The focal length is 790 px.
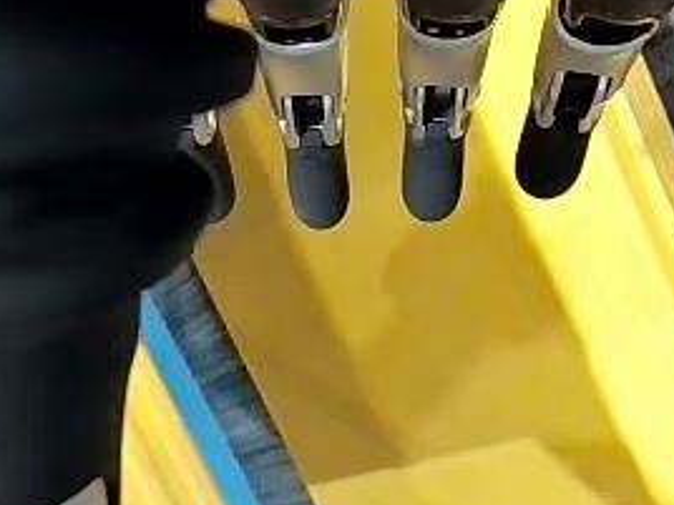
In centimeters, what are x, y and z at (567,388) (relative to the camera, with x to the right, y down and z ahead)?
(14.9, 8.8, 49.8)

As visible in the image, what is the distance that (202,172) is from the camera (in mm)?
65

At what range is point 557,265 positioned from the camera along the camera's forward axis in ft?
1.564

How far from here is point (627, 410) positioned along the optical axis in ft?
1.542

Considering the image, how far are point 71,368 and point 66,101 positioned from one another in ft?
0.067

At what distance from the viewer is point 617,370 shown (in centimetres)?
46.7

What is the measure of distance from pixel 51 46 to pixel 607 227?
433mm

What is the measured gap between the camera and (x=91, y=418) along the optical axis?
6.4cm

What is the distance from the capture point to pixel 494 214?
501mm

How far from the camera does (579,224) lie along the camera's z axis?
45.9 centimetres

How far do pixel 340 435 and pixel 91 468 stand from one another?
65.5 centimetres

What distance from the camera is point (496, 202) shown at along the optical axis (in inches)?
19.56

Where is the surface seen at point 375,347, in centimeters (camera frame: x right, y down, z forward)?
(3.1, 7.6, 62.3)

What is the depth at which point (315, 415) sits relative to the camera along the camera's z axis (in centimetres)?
72.6

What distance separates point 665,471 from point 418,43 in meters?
0.408

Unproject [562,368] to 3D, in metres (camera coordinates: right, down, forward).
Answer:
(0.145, 0.074, 0.495)
